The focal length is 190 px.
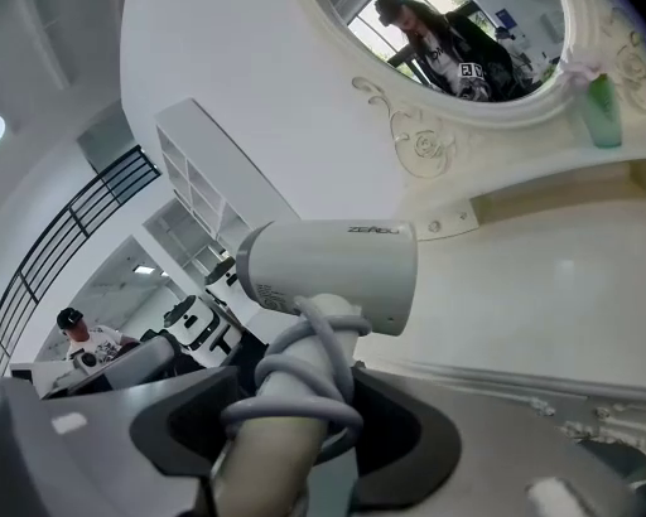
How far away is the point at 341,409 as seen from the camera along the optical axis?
0.067 m

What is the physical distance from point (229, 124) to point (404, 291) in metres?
1.093

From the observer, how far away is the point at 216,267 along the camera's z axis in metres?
2.027

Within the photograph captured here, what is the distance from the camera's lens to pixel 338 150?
596mm

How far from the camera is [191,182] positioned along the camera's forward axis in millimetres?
963

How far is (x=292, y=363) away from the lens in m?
0.079

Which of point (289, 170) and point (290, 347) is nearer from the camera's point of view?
point (290, 347)

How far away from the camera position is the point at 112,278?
90.94 inches

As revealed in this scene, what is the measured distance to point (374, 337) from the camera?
0.325 meters

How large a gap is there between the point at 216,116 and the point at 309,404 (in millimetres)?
1208

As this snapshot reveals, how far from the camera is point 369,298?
0.345 ft

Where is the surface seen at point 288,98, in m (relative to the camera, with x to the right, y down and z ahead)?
(-0.096, -0.538, 0.533)

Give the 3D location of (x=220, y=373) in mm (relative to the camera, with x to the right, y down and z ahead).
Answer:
(-51, 60, 78)

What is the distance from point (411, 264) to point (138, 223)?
339.0 centimetres

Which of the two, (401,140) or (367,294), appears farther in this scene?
(401,140)

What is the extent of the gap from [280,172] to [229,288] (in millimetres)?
1631

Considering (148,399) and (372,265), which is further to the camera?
(372,265)

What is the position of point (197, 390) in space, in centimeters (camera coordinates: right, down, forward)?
(-5.2, 5.6, 5.9)

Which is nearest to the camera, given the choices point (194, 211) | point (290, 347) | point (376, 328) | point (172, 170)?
point (290, 347)

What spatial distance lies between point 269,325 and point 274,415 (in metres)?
0.927

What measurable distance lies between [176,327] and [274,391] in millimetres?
2247

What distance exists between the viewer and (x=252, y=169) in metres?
0.921

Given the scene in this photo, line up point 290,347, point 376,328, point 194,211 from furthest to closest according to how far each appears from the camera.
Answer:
point 194,211, point 376,328, point 290,347
